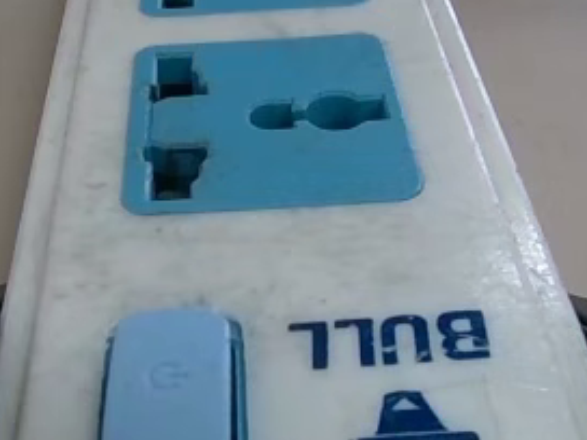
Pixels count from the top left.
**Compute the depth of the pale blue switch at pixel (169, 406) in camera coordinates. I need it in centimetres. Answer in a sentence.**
Seen from the camera, the pale blue switch at pixel (169, 406) lies at a depth of 6.9 cm.

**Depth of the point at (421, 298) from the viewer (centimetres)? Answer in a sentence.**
From the viewpoint of this photo, the point at (421, 298) is 8.2 cm away.

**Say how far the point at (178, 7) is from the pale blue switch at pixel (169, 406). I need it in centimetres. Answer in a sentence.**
The vector from the point at (178, 7) to the pale blue switch at pixel (169, 406) has a length of 8.3 cm.

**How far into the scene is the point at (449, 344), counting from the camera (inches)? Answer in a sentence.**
The distance from the camera to the point at (449, 344) is 3.1 in.

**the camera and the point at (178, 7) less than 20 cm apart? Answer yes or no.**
yes

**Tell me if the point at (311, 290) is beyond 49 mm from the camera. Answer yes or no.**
yes

